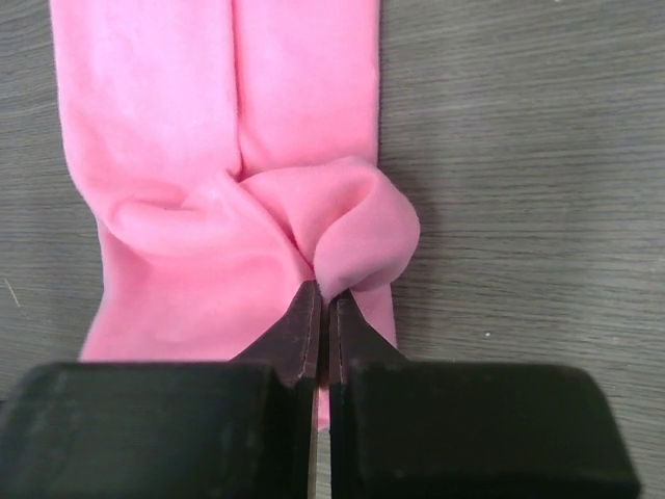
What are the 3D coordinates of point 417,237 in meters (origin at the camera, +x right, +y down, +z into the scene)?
(0.031, -0.004, 0.152)

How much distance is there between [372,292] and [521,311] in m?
0.059

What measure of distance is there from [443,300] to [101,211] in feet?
0.569

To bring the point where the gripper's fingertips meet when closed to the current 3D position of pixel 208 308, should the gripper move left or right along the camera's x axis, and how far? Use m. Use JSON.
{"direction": "left", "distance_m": 0.057}

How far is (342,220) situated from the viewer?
5.71 inches

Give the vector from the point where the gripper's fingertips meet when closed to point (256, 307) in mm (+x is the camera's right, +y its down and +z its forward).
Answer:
(-32, 8, 35)

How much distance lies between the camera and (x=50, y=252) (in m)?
0.264

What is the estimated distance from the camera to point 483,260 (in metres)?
0.163

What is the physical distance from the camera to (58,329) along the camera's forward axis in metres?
0.271

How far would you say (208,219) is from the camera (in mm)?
185

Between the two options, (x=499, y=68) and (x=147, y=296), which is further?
(x=147, y=296)

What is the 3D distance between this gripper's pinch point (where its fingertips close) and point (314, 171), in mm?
53

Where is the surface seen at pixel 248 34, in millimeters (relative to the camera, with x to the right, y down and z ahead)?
(-39, -99, 186)

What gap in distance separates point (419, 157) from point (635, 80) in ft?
0.251

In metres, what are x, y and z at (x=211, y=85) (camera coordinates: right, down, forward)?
(-0.058, -0.078, 0.193)

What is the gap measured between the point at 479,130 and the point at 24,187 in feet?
0.932

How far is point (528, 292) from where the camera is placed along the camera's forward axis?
15.8 centimetres

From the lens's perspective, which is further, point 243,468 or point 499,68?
point 499,68

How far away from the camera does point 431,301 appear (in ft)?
0.566

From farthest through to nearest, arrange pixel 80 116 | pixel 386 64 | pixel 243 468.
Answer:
1. pixel 80 116
2. pixel 386 64
3. pixel 243 468

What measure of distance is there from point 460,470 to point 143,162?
21.9 centimetres

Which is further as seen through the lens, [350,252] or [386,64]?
[386,64]

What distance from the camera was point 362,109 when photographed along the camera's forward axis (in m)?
0.171

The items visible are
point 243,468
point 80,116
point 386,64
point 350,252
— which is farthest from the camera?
point 80,116

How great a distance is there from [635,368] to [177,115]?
225 millimetres

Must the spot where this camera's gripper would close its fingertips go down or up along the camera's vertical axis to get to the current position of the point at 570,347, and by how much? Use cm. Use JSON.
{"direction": "down", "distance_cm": 2.0}

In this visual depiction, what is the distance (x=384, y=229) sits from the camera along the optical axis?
0.145 meters
